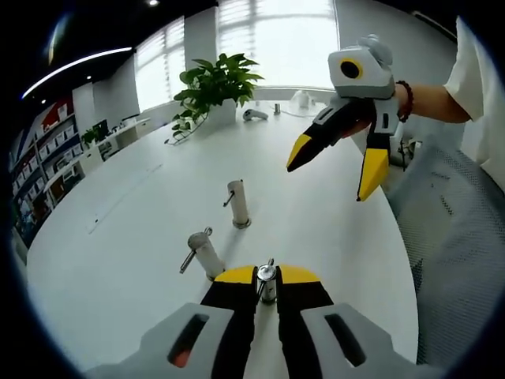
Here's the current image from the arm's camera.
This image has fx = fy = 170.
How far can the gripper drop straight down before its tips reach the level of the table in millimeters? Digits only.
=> 58
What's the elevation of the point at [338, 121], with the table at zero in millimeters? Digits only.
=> 133
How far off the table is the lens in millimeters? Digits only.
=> 174
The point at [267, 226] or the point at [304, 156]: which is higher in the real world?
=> point at [304, 156]
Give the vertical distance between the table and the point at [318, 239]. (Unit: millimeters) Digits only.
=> 0
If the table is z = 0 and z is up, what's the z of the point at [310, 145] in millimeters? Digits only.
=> 105
